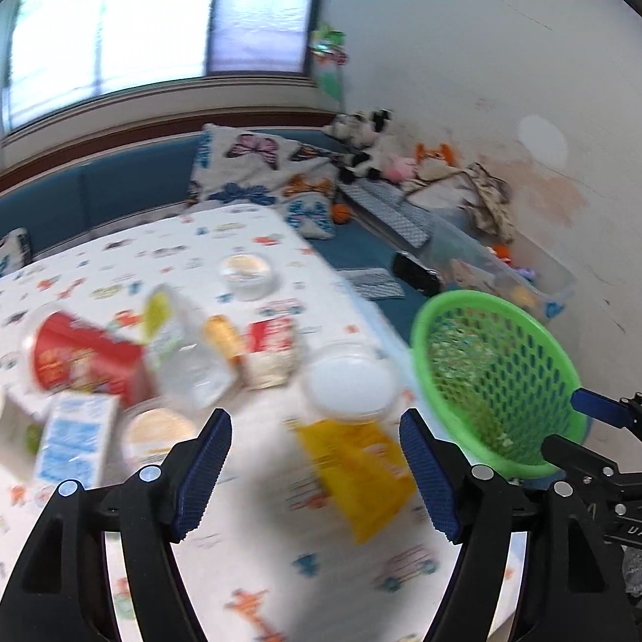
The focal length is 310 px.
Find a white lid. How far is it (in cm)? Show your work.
Position in the image: (351, 382)
Endpoints: (303, 382), (398, 382)
Size in the image = 398 - 303 = 95 px
Real size ≈ 9.0 cm
Distance = focal length * real size / size in the image = 310 * 9.0 / 95 = 29.4 cm
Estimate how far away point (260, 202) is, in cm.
103.1
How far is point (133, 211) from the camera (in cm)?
97.4
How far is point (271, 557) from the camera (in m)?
0.164
